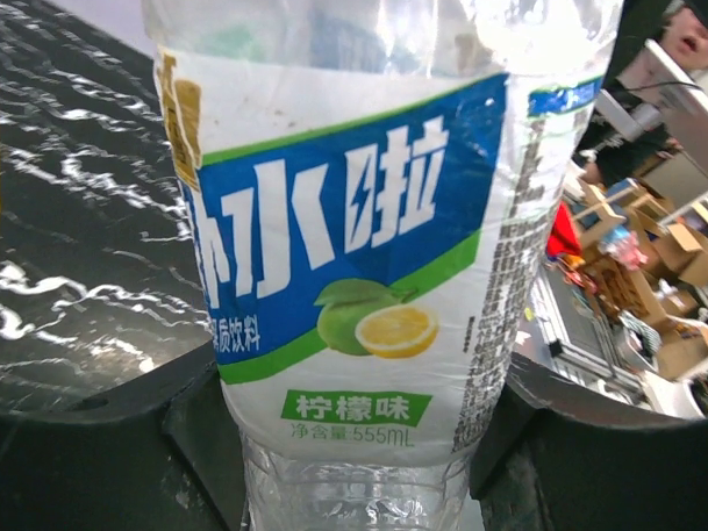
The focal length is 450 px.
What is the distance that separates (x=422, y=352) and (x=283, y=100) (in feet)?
0.142

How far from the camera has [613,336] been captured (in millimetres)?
3042

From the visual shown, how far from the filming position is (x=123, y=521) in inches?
2.41

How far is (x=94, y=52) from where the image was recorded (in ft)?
1.881

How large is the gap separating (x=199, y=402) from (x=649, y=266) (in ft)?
13.446

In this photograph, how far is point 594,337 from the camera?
289.0cm

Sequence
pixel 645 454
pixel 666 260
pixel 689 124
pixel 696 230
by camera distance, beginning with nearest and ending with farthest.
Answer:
pixel 645 454
pixel 689 124
pixel 666 260
pixel 696 230

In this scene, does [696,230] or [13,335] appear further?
[696,230]

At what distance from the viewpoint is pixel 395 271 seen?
0.214 feet

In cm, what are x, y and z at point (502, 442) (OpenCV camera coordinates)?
(2.9, 3.4, 8.7)

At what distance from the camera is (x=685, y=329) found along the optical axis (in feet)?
10.351

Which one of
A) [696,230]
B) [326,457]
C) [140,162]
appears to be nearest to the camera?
[326,457]

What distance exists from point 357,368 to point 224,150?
4.0 centimetres

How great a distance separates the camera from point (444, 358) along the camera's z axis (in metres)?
0.074

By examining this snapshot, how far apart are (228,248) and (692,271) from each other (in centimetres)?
416.3

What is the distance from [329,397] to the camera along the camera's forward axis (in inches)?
3.10

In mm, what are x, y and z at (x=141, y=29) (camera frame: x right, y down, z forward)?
(-304, -337, 647)

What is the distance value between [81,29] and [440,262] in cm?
70.3

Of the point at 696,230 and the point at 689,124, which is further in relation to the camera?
the point at 696,230

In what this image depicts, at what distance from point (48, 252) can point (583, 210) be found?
144.47 inches

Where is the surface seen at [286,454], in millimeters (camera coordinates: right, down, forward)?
(-13, 37, 88)

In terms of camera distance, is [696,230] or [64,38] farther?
[696,230]

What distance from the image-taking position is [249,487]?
0.102 m
